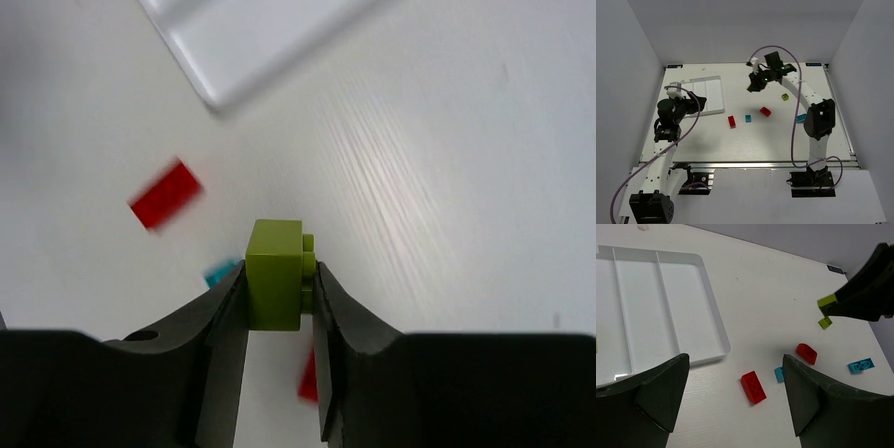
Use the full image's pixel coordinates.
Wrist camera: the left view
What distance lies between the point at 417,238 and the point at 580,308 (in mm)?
137

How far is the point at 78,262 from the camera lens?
358mm

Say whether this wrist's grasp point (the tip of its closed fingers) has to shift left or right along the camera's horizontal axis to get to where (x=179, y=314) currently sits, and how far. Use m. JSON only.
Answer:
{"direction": "left", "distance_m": 0.024}

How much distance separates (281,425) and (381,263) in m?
0.17

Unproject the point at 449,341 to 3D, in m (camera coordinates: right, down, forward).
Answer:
(0.014, 0.010, 0.034)

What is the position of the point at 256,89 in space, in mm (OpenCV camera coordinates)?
(-38, -125, 328)

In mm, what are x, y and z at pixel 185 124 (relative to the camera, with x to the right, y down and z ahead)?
(-105, -98, 340)

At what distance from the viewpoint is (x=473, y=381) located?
32 mm

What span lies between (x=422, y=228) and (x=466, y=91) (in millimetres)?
118

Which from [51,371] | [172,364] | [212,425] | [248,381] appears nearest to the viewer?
[51,371]

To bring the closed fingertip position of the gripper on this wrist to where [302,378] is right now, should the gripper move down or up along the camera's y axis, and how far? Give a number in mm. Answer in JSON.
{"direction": "down", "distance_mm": 115}

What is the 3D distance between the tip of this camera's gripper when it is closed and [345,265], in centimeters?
17.4

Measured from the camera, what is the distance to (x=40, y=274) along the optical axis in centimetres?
36.5

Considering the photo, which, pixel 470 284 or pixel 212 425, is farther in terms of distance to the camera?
pixel 470 284

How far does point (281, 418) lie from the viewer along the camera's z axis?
0.33m

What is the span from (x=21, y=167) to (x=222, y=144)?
0.713ft

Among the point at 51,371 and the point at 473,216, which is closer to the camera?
the point at 51,371

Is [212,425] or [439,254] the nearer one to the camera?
[212,425]

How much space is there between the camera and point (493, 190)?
0.30m

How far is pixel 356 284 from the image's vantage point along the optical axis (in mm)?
314

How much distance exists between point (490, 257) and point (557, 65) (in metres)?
0.16

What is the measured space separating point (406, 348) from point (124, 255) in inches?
14.30

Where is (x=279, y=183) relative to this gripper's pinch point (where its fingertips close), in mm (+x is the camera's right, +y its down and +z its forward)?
(-11, -58, 176)

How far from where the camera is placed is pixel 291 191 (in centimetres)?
32.3

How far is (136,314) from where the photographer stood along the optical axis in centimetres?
34.8

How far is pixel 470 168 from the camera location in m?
0.30

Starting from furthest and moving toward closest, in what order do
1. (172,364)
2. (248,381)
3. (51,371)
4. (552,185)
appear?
1. (248,381)
2. (552,185)
3. (172,364)
4. (51,371)
